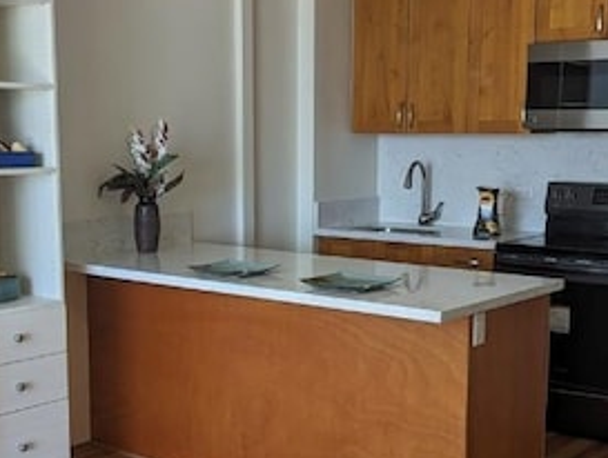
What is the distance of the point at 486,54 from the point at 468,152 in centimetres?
66

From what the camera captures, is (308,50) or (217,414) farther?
(308,50)

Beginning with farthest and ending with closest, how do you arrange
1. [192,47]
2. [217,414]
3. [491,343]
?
[192,47] > [217,414] > [491,343]

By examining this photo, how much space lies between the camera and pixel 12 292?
3.70m

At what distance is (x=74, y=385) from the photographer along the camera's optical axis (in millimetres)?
4271

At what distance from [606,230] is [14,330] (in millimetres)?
2649

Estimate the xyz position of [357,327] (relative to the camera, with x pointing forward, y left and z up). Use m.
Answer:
(3.37, -0.19, -0.35)

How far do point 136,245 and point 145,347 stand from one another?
1.75ft

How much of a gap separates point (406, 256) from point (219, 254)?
3.71 feet

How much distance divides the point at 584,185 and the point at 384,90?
3.98 feet

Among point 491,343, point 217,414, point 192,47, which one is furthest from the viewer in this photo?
point 192,47

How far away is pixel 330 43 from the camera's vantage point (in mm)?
5328

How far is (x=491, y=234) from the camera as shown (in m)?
4.88

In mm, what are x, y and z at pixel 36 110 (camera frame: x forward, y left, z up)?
(3689, 1003, 443)

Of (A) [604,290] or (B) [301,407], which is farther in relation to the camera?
(A) [604,290]

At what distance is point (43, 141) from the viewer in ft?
12.1

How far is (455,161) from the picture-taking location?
5448mm

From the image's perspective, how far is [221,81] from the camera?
4.85 m

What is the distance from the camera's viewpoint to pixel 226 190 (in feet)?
16.1

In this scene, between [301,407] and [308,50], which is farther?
[308,50]

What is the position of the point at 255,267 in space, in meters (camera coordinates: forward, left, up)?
(3.80, 0.19, -0.15)

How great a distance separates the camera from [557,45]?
15.2 feet

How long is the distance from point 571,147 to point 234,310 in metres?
2.22
